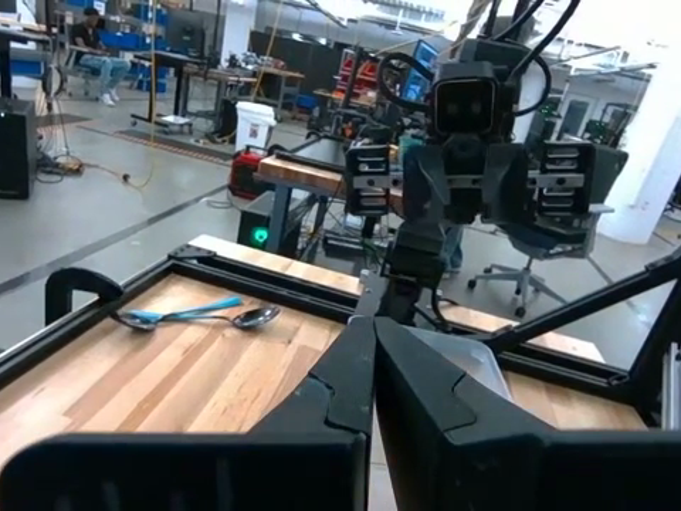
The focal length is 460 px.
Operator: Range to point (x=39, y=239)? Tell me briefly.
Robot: From the viewpoint of this photo, point (x=39, y=239) is 2.68 meters away.
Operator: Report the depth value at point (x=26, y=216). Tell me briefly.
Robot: The camera is separated from point (x=26, y=216) by 2.94 meters.
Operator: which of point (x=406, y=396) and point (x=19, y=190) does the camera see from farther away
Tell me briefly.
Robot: Measured from the camera, the farther of point (x=406, y=396) and point (x=19, y=190) is point (x=19, y=190).
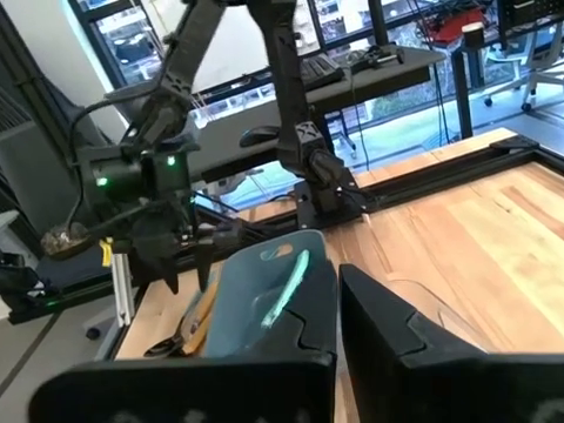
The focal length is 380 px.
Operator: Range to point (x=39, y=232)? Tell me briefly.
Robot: From the viewpoint of this photo, point (x=39, y=232) is 1.91 meters away.
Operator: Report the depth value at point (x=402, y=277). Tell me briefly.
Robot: The camera is separated from point (x=402, y=277) by 0.50 meters.
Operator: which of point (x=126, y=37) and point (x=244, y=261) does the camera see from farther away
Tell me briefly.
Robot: Measured from the camera, the farther of point (x=126, y=37) and point (x=244, y=261) is point (x=126, y=37).
